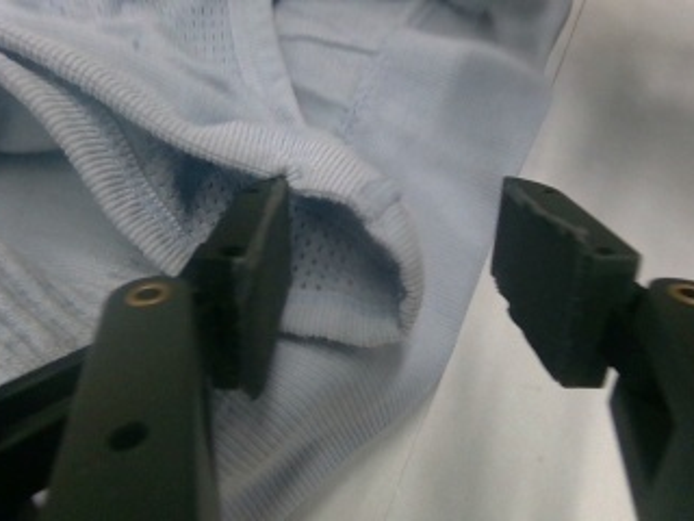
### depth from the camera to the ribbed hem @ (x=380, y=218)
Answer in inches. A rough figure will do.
4in

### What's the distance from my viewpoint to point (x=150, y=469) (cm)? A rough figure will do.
5cm

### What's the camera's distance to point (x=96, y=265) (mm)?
131mm

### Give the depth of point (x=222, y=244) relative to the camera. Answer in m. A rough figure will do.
0.09m

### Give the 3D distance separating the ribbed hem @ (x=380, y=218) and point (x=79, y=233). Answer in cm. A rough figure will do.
9cm

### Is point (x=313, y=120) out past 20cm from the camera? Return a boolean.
False

